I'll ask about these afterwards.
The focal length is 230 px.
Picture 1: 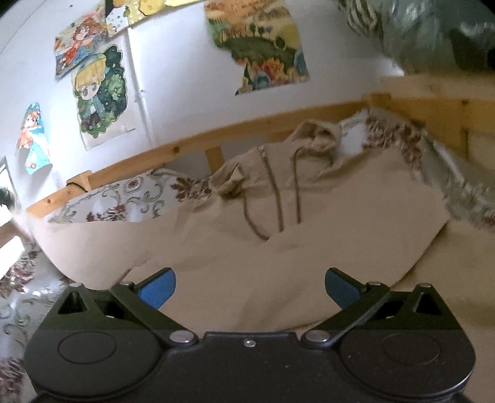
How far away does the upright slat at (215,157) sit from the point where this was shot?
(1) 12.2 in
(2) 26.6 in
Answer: 2
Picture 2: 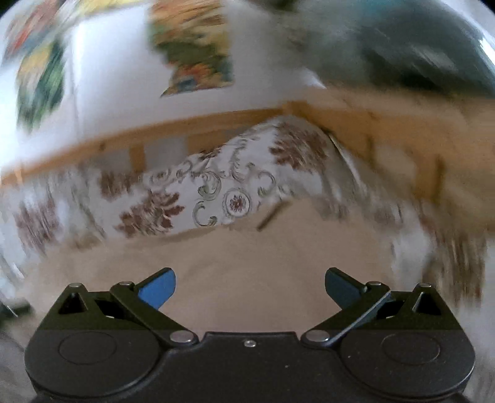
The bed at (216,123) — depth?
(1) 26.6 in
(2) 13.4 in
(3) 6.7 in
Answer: 1
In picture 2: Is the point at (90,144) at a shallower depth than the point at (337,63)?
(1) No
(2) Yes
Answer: 1
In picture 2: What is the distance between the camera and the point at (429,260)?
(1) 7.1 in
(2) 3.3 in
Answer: 1
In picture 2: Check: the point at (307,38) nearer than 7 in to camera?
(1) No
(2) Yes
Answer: 1
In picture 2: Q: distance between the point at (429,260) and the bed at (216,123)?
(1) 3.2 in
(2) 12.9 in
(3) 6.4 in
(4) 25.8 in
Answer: 4
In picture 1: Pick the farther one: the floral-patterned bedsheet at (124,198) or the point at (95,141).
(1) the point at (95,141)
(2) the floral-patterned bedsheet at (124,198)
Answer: 1
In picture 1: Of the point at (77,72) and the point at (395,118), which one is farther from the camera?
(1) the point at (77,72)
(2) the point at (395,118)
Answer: 1
